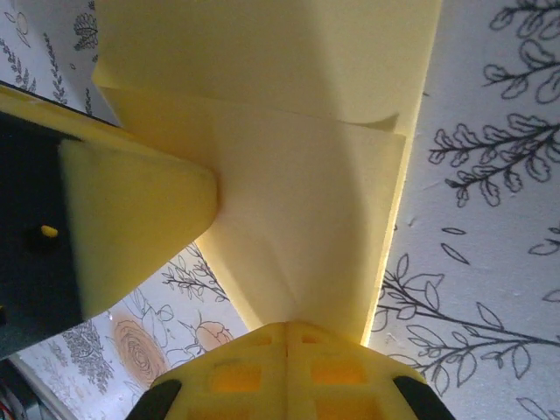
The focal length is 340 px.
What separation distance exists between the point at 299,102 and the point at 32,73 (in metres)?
0.122

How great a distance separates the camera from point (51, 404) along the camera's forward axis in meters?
0.261

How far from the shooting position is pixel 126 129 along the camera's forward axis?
0.104 m

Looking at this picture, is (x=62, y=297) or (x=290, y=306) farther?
(x=290, y=306)

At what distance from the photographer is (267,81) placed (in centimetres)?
7.4

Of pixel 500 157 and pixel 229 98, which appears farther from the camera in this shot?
pixel 229 98

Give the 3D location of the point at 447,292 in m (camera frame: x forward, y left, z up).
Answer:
(0.067, -0.032, -0.016)

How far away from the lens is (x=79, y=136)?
0.204 feet

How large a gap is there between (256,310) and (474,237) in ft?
0.196

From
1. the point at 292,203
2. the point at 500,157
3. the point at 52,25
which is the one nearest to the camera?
the point at 500,157

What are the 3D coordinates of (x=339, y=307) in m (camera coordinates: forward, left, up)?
(0.081, -0.013, -0.023)

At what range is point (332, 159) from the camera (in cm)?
7.1

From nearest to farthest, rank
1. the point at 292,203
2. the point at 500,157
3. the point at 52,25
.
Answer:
the point at 500,157 < the point at 292,203 < the point at 52,25

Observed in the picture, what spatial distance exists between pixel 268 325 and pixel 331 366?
2.2 cm

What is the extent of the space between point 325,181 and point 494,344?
0.045 metres

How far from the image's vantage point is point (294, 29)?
0.222 ft

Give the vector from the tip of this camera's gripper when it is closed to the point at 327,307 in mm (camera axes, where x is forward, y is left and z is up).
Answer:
(-11, -10, 12)

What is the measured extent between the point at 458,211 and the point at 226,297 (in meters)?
0.071

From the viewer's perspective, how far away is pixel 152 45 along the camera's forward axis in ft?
0.297

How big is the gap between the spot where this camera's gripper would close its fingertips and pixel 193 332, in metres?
0.043

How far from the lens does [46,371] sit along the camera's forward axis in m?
0.240

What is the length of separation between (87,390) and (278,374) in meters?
0.197

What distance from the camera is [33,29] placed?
123 millimetres

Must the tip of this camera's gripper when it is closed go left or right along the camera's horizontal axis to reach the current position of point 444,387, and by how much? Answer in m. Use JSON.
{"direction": "right", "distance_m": 0.033}

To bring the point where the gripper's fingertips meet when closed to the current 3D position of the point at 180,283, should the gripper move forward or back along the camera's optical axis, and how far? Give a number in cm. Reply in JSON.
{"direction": "forward", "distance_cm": 2.3}

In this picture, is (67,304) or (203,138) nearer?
(67,304)

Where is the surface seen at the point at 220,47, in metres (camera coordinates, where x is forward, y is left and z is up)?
(0.078, 0.014, 0.037)
